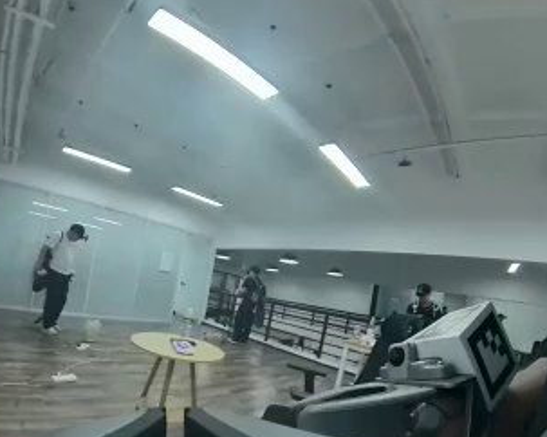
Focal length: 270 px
Input: How far does the camera sit from the point at (248, 288)? Answer in a sentence.
Output: The camera is separated from the point at (248, 288) by 16.1 feet.
Input: What is the direct line distance between the point at (248, 288) and the point at (268, 217)? Answer in a sentence.
Output: distance from the point at (248, 288) to the point at (268, 217) is roughly 4.8 feet
Input: So how far away from us is the point at (123, 203) in this picture? Answer in a sentence.
Output: The depth of the point at (123, 203) is 15.7 feet.
Input: In this picture, how far from the camera is the point at (121, 277)? Answer in a sentence.
Output: The scene depth at the point at (121, 277) is 15.3 feet.
Input: Please tell me the depth of the point at (73, 109) as seen from the camera. Answer in a sentence.
Output: The distance between the camera and the point at (73, 109) comes out to 11.9 feet.
Input: What is the distance between the camera and the point at (268, 217)? Answer in a sentence.
Output: Judging by eye, the point at (268, 217) is 18.2 feet from the camera.
Input: Roughly how far is the point at (210, 112) from the point at (417, 273) in the actual scene? Answer in a sentence.
Output: Measured point to point, the point at (210, 112) and the point at (417, 273) are 13.5 feet apart.
